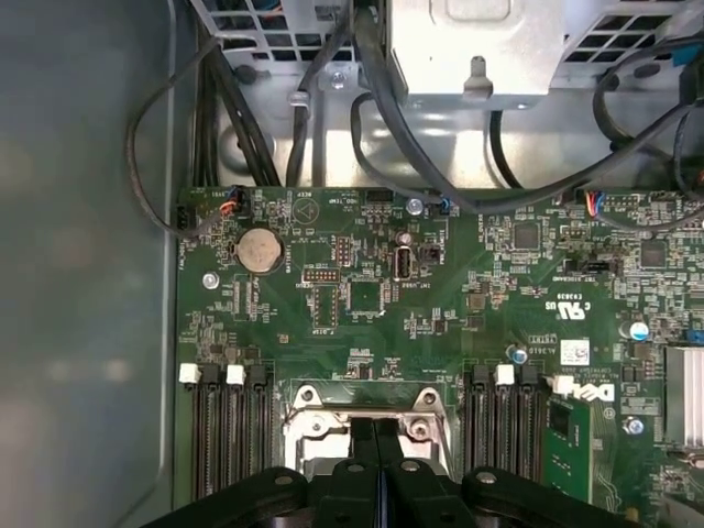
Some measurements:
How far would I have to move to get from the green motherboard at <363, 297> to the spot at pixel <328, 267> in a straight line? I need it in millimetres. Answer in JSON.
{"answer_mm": 21}

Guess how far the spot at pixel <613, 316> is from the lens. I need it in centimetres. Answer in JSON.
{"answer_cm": 19.8}

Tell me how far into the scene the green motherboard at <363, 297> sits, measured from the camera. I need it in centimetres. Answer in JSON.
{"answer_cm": 20.2}

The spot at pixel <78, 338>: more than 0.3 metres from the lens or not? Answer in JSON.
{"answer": false}

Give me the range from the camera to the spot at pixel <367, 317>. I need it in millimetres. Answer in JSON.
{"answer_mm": 202}

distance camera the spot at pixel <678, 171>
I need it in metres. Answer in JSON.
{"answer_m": 0.191}

